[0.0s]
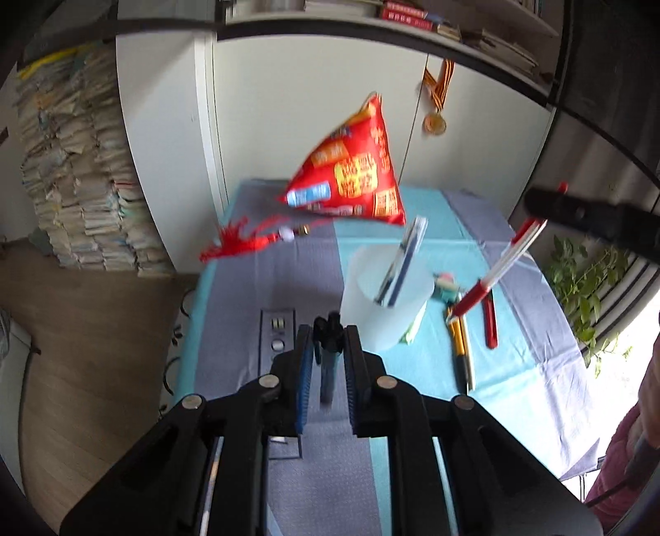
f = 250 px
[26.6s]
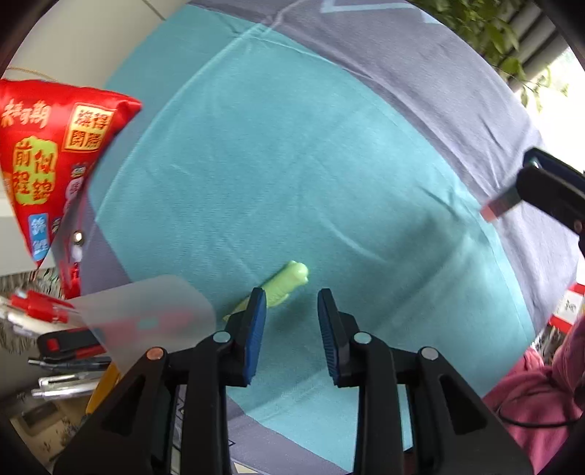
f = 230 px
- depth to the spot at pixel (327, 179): 0.14 metres.
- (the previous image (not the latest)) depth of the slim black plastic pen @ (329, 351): 0.11 metres.
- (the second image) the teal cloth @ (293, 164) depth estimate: 0.14 metres.
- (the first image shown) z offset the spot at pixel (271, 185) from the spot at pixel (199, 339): 0.22 metres.
